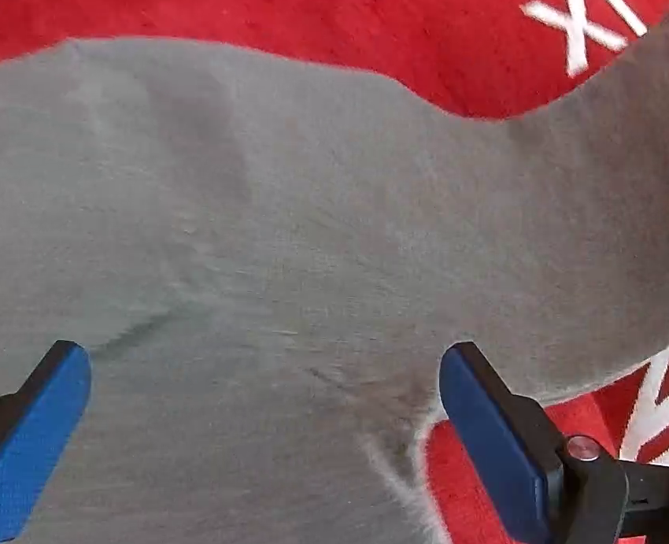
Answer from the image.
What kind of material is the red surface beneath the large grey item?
Fabric
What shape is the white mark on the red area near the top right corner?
Like a letter X
So how far away from us is the grey fuzzy sweater at pixel (229, 243) in this picture? Report lengths in centimeters.
14.9
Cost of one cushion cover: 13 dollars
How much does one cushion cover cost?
One cushion cover costs 13 dollars.
Now find how far the grey fuzzy sweater at pixel (229, 243) is from point (426, 327). Report lengths in centimeters.
6.9
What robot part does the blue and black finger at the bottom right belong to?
Gripper
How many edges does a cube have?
A cube has 12 edges.
Checking: how far is point (170, 68) from my camera right now? Report lengths in centimeters.
16.0
